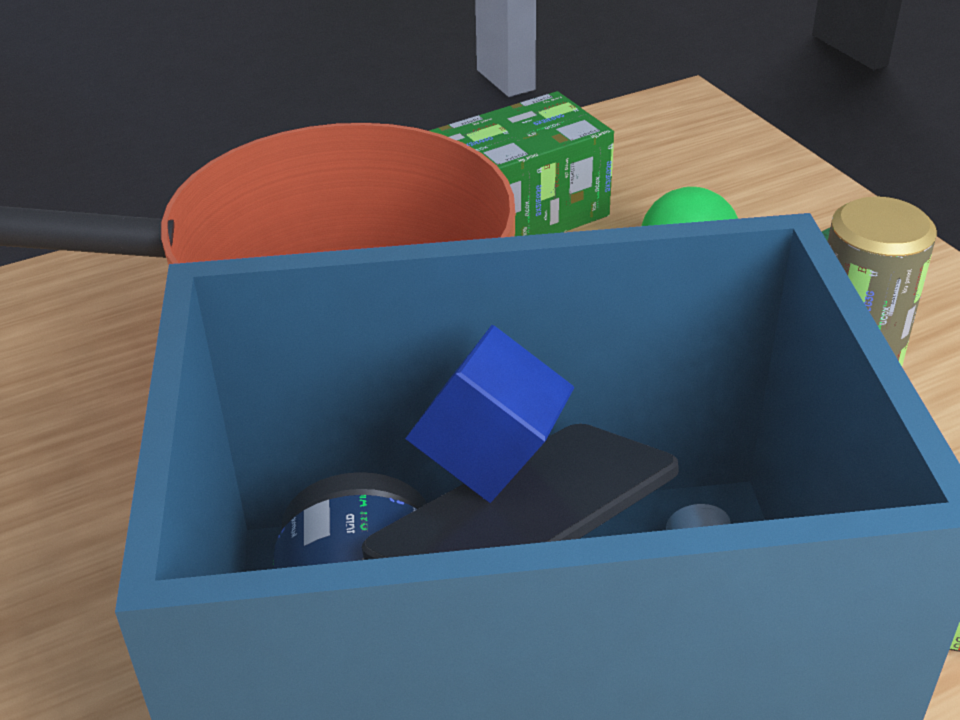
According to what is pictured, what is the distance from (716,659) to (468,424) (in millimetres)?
145

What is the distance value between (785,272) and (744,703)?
0.210 metres

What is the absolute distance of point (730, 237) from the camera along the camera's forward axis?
558 mm

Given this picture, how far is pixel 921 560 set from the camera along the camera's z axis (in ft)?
1.389

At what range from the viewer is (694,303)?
580 mm

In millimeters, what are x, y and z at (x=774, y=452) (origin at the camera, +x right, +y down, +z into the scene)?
(151, 48, 616)

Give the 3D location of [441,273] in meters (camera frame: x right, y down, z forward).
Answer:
(-0.018, -0.040, 0.553)

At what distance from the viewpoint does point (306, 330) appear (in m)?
0.565

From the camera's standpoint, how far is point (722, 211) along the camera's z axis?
77.2cm

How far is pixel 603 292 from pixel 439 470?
0.446 feet

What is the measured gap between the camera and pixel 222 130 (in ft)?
8.044

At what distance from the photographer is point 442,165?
29.71 inches

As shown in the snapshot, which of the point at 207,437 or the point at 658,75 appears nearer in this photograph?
the point at 207,437

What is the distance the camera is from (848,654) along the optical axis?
0.455 metres

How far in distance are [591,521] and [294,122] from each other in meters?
2.077

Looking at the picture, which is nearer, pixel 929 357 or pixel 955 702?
pixel 955 702

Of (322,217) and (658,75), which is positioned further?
(658,75)
